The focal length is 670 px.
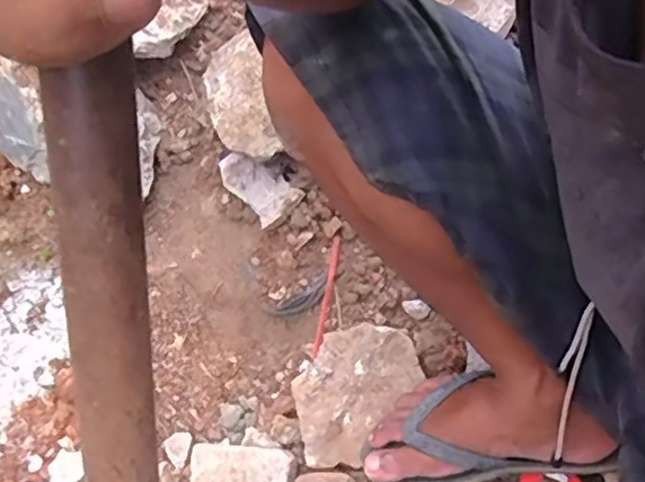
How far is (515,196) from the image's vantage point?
0.473 m

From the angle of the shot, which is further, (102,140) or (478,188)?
(478,188)

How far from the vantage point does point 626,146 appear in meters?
0.233

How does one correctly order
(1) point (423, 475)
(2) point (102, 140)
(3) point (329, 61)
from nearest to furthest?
(2) point (102, 140)
(3) point (329, 61)
(1) point (423, 475)

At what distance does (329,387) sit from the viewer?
2.377 feet

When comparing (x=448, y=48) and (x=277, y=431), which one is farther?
(x=277, y=431)

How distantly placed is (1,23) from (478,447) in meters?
0.560

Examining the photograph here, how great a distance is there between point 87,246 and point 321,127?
0.326m

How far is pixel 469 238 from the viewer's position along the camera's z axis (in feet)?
1.534

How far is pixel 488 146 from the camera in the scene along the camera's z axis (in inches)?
18.26

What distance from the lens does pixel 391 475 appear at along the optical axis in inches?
24.72

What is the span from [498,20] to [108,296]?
0.685 meters

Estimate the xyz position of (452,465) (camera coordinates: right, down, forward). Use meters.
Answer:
(0.120, 0.207, 0.615)

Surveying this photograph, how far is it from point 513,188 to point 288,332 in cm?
38.4

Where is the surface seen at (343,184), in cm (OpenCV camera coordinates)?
(1.6, -4.3, 50.0)

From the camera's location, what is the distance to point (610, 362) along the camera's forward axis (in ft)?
1.581

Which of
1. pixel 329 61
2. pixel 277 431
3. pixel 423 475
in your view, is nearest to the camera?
pixel 329 61

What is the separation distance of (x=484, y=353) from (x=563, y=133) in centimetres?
28.2

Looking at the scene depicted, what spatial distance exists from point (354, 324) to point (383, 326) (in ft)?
0.109

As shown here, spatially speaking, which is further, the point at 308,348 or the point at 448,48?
the point at 308,348

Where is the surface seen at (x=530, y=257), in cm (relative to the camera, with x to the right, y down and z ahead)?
(14.9, 1.2, 47.6)

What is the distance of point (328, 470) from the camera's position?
27.31 inches

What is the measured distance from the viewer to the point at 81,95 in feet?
0.502
